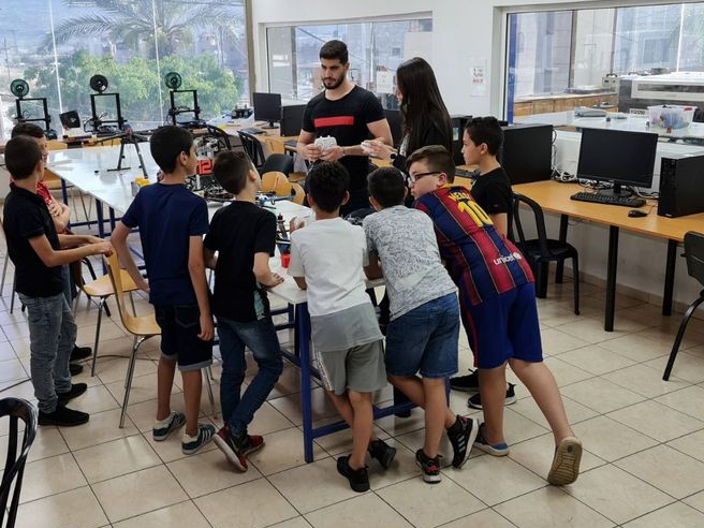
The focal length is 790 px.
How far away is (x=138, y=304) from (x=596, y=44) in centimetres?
365

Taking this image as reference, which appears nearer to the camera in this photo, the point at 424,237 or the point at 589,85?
the point at 424,237

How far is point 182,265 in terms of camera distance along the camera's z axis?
10.2 ft

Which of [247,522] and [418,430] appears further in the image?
[418,430]

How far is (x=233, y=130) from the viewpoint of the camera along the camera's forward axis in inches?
345

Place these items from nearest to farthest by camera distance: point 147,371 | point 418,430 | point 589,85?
point 418,430, point 147,371, point 589,85

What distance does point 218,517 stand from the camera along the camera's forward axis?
2.90 metres

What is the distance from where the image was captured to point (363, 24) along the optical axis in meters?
8.06

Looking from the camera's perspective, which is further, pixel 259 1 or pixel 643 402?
pixel 259 1

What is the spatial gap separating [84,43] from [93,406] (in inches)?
253

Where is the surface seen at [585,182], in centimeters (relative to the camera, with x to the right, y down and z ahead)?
(158, -55, 543)

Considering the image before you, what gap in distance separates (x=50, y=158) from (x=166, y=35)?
320 centimetres

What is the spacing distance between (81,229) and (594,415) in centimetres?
522

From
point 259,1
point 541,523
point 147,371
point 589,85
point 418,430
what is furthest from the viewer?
point 259,1

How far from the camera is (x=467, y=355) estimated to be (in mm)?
4391

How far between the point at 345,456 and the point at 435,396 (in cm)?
46

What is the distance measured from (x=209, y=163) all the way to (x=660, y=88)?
2.91 meters

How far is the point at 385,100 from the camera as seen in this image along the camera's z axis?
7867 millimetres

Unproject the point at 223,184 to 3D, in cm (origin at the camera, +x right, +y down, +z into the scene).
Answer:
(-49, -30, 294)

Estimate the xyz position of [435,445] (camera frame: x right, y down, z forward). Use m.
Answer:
(0.32, 0.71, 3.12)

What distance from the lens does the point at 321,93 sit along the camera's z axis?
447cm

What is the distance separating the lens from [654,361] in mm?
4311

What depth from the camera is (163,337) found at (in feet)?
10.8
